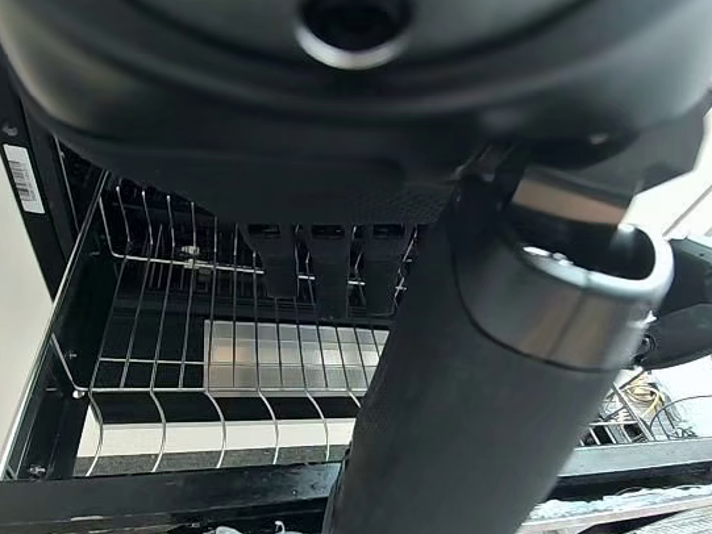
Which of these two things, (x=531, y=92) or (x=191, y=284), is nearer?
(x=531, y=92)

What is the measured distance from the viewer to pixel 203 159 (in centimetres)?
6.0

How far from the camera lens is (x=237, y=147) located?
0.058 meters

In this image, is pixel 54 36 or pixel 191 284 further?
pixel 191 284

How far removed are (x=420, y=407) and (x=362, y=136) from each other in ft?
0.158

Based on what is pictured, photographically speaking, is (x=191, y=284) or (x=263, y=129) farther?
(x=191, y=284)

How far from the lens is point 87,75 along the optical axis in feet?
0.162

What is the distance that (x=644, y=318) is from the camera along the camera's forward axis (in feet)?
0.196

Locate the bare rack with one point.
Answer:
(188, 366)

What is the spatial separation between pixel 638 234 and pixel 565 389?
0.027 meters

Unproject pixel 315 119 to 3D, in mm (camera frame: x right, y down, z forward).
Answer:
(-5, -19, 53)

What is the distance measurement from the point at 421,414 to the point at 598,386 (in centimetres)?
3.0

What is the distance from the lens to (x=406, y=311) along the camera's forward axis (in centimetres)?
7.5

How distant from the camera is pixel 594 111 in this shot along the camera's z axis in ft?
0.167

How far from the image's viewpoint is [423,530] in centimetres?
8.1

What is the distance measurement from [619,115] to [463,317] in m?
0.034

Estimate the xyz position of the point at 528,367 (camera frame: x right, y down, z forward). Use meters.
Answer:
(0.027, 0.016, 0.061)

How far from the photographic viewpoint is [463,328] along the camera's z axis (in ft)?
0.208
